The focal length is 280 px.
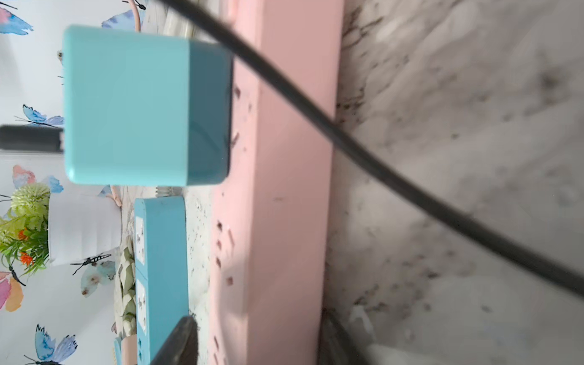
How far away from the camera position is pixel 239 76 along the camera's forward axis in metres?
0.077

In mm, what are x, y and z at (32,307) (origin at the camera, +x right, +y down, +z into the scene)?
(-576, 260, 555)

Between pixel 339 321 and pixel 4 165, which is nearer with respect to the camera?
pixel 339 321

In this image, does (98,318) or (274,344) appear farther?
(98,318)

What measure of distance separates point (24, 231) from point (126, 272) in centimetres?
21.1

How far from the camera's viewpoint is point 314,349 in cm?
9.0

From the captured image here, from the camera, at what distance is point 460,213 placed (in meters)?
0.070

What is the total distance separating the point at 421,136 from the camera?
2.97 inches

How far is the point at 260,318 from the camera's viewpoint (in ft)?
0.264

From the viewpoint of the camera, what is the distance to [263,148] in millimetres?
74

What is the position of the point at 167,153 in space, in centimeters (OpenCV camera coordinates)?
(-3.4, -0.7, 7.1)

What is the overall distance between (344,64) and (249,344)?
0.083 metres

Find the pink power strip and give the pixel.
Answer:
[288,166]

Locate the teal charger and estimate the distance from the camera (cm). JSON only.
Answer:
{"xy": [127, 105], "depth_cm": 6.7}

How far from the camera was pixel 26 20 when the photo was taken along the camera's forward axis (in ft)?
1.057

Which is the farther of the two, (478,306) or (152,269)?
(152,269)

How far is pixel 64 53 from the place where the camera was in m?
0.061

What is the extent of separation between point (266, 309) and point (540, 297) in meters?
0.058
